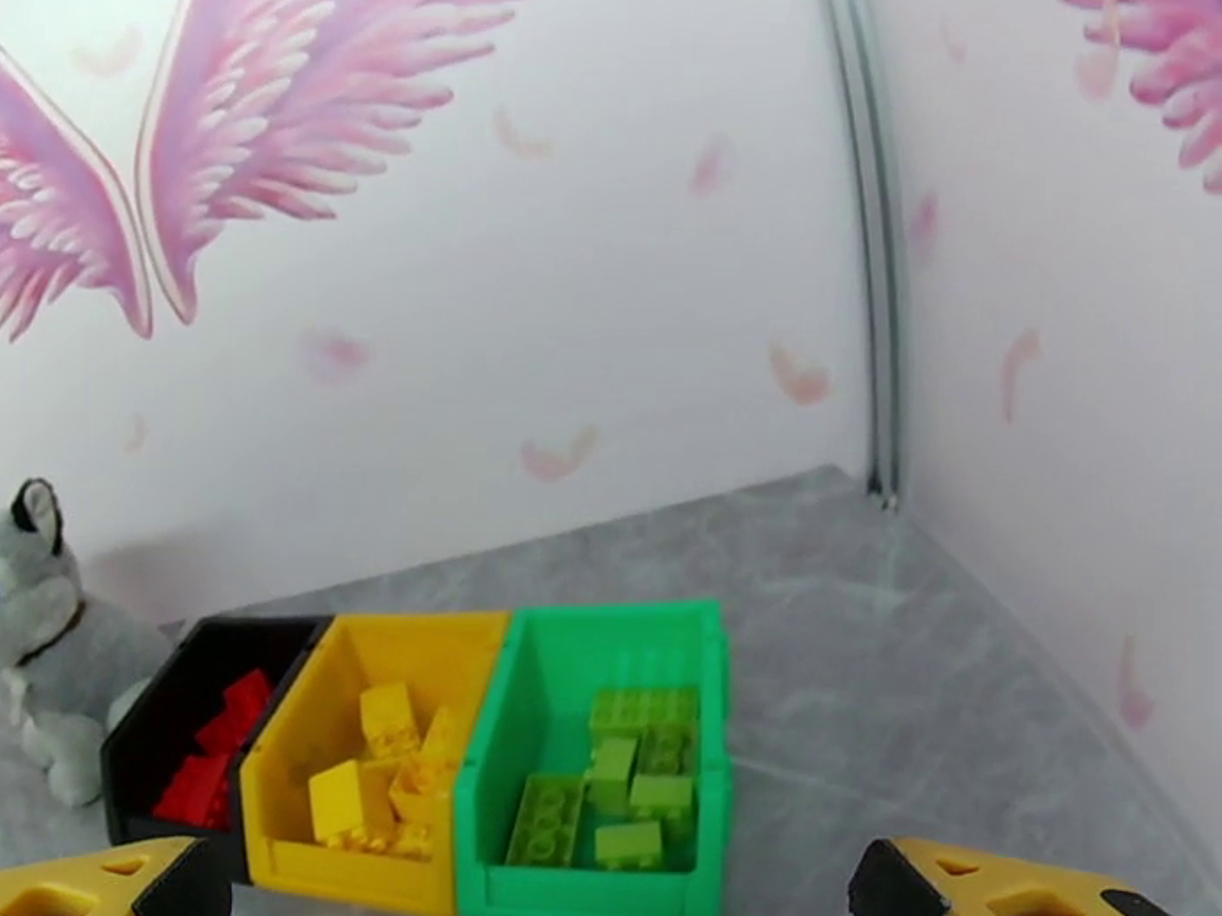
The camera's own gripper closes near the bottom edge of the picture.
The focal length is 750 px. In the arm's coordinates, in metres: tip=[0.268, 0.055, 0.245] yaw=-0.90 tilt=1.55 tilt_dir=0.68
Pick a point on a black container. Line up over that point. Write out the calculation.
Black container: at (137, 757)
Where the gripper would land: below the picture
Gap right in the picture: about -0.301 m
Gap up in the picture: about 0.231 m
Picture right, in the arm's axes = (cos(yaw), sin(yaw)) = (cos(-0.90), sin(-0.90)) = (0.622, -0.783)
Picture up, in the arm's axes = (-sin(yaw), cos(yaw)) = (0.783, 0.622)
Move = gap right * picture right + gap up * picture up = -0.301 * (0.622, -0.783) + 0.231 * (0.783, 0.622) = (-0.006, 0.379) m
New position = tip + move = (0.268, 0.055) + (-0.006, 0.379) = (0.262, 0.434) m
Distance to move = sqrt((-0.006)^2 + 0.379^2) = 0.379 m
Lined up to begin with (within 0.02 m)? 0.379 >= 0.02, so no
